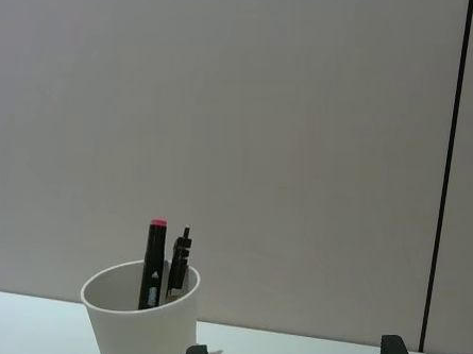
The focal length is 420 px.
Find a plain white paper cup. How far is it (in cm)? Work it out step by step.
Position in the image: (144, 343)
Edge pixels: (100, 352), (196, 320)
Size in the image = √((196 − 100)² + (352 − 320)²) = 101 px
Actual size ≈ 7.3 cm
Distance = focal length × actual size ÷ size in the image = 420 × 7.3 ÷ 101 = 30.4 cm
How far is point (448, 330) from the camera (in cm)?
42.3
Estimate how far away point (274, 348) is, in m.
0.44
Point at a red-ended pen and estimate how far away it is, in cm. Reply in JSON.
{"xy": [153, 264], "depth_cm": 35.3}
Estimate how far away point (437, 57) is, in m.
0.34
